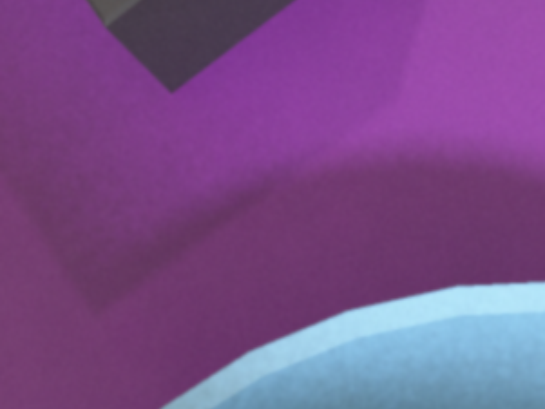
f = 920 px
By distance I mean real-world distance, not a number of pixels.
> How much distance lies between pixel (x=440, y=131) and pixel (x=40, y=330), point to point?
Around 0.068 m
> what is distance of pixel (x=531, y=234) to the camera
Around 0.134 m
> What is the depth value of pixel (x=453, y=341)?
Around 0.107 m
> What is the distance between the camera and pixel (x=209, y=151)?
Around 0.141 m
> How far away from the viewer does pixel (x=40, y=330) sit?
Around 0.141 m
> how far between pixel (x=531, y=234) and pixel (x=209, y=151)
Around 0.049 m
> Tell me the distance between the camera and pixel (x=440, y=131).
Around 0.137 m
